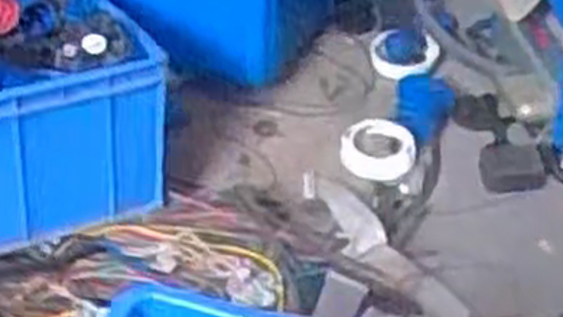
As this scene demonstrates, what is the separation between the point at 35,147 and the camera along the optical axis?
4.364 feet

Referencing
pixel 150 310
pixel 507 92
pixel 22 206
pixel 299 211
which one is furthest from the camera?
pixel 507 92

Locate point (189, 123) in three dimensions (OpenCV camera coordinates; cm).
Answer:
(-13.2, -5.1, 164.1)

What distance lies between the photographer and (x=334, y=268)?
1.483m

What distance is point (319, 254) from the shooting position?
1500 millimetres

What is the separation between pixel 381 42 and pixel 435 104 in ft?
0.526

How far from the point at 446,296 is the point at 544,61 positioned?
15.75 inches

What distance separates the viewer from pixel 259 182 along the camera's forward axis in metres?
1.590

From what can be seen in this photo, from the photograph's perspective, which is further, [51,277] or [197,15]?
[197,15]

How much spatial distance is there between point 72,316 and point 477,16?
2.427 ft

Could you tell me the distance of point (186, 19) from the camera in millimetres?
1579

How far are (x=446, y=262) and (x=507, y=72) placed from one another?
34.8cm

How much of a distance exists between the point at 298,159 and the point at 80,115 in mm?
393

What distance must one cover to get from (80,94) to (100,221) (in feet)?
0.558

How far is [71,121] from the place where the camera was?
133.6 cm

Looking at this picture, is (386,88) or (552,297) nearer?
(552,297)

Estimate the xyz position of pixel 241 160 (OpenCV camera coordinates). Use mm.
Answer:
(-56, 3, 1622)

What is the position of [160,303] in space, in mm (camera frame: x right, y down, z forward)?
(-110, 132, 1043)

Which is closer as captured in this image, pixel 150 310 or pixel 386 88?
pixel 150 310

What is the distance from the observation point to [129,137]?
4.506 feet

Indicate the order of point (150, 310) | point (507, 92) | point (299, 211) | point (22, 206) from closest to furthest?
point (150, 310), point (22, 206), point (299, 211), point (507, 92)

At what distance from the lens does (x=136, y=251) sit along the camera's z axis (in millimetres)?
1424

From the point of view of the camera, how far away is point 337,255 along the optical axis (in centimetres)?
149.8
